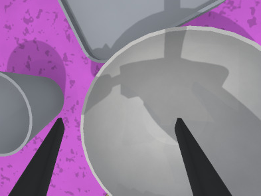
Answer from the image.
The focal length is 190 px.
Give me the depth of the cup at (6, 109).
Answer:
About 23.7 cm.
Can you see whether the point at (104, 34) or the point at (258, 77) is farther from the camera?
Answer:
The point at (104, 34).
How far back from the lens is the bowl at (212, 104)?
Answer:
About 23.2 cm.
